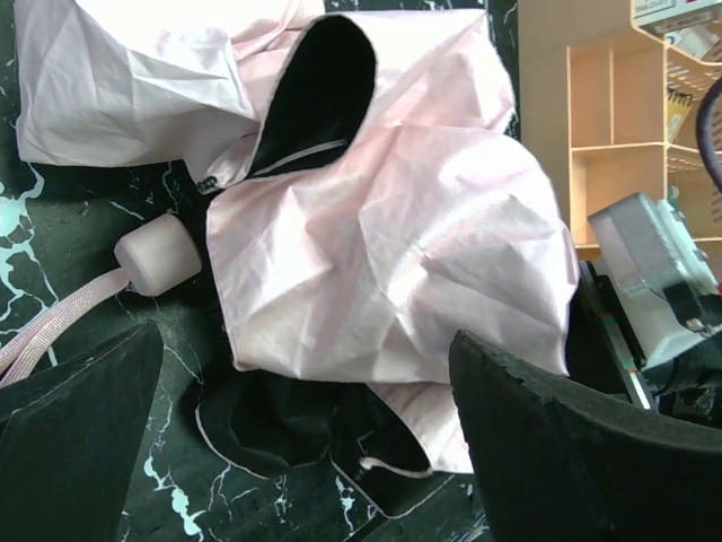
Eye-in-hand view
Give me the depth of the stubby pink handle at (160,254).
Roughly 7.2 in.

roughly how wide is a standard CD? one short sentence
A standard CD is 12 cm across.

Judging by depth only, is point (451,119) nearer to the viewer than point (406,234)?
no

From the camera's viewpoint, is point (24,123) closer in than point (97,192)?
yes

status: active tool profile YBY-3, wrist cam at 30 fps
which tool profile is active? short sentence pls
The active tool profile is YBY-3.

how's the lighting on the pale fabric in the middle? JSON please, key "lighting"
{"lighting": "bright, with shiny highlights on the fabric"}

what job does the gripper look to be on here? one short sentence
It looks like it's handling or folding up a pink umbrella with a black underside.

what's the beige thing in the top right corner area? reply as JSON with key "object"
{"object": "beige organizer with open compartments"}

